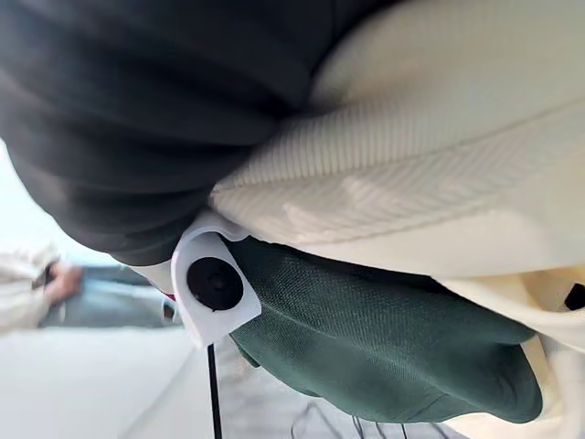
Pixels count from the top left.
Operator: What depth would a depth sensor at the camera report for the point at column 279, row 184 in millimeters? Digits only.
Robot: 64
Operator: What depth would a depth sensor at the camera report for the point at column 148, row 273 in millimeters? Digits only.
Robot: 77
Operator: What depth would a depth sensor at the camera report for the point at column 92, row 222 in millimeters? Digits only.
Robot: 60
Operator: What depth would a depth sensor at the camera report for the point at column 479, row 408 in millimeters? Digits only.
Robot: 113
